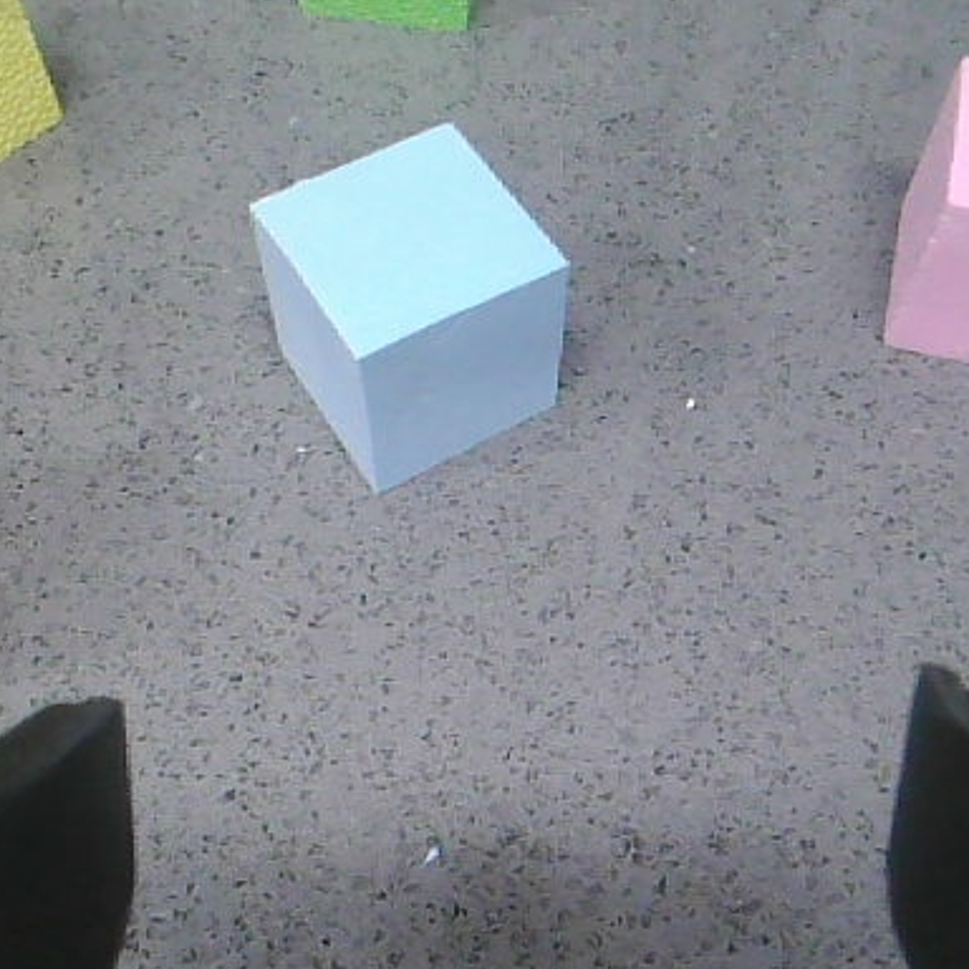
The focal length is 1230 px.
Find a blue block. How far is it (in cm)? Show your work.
Pixel: (417, 286)
Endpoints: (353, 162), (489, 436)
Size in pixels = sqrt((489 - 353)^2 + (436 - 162)^2) = 306 px
True size: about 8.2 cm
Depth = focal length * true size / size in pixels = 1230 * 8.2 / 306 = 33.0 cm
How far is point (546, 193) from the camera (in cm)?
40.3
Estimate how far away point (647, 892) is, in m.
0.285
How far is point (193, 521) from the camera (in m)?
0.335
